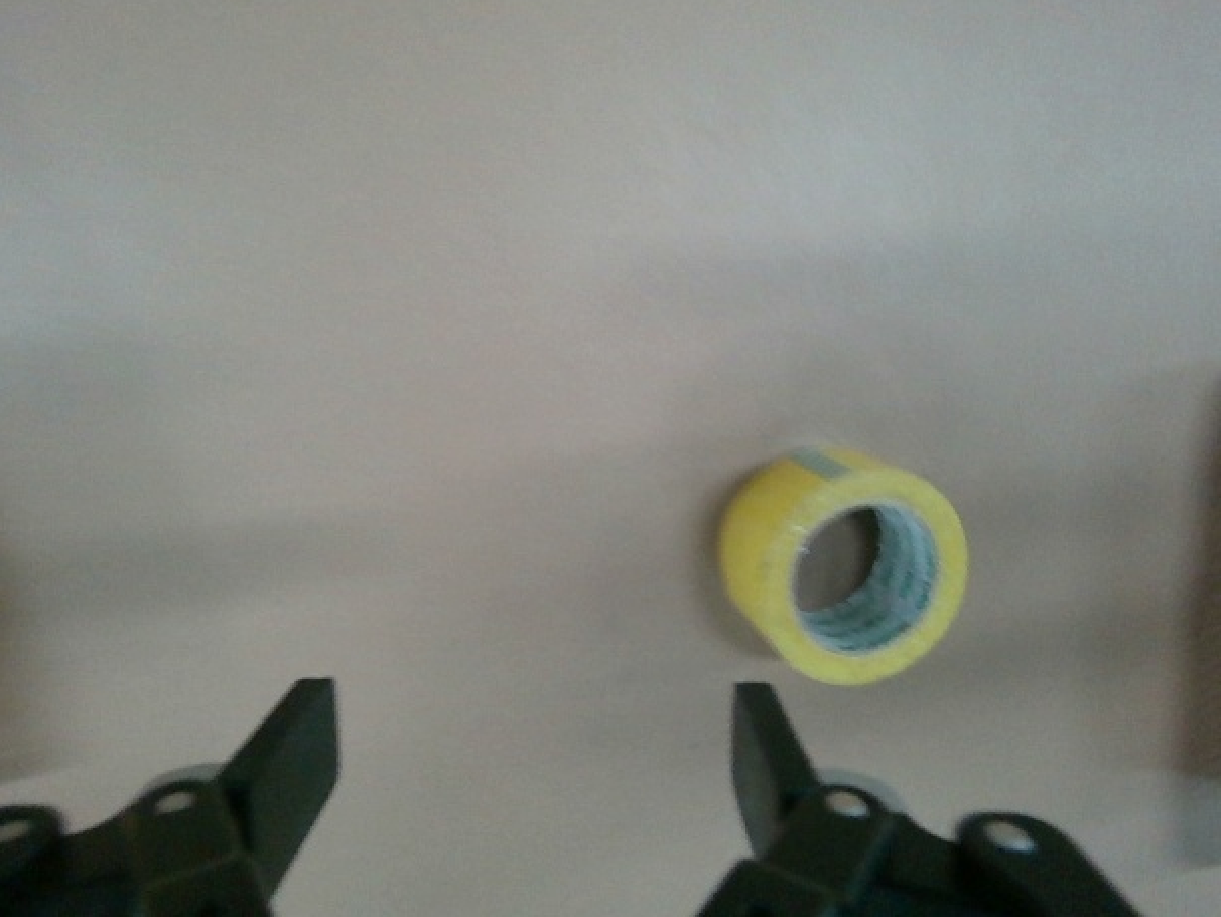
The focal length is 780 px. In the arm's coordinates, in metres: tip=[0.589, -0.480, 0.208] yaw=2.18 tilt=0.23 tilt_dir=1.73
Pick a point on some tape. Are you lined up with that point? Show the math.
Tape: at (861, 639)
Going straight down, the gripper lands at: (468, 495)
Error right in the image ~ 0.187 m
Error up in the image ~ -0.081 m
Image right, in the arm's axes = (cos(yaw), sin(yaw)) = (cos(2.18), sin(2.18)) = (-0.572, 0.820)
Image up, in the arm's axes = (-sin(yaw), cos(yaw)) = (-0.820, -0.572)
Move = error right * image right + error up * image up = 0.187 * (-0.572, 0.820) + (-0.081) * (-0.820, -0.572) = (-0.041, 0.200) m
Goal = tip + move = (0.589, -0.480) + (-0.041, 0.200) = (0.548, -0.280) m
Distance to move = sqrt((-0.041)**2 + 0.200**2) = 0.204 m
Lined up (within 0.02 m)? 0.204 >= 0.02, so no
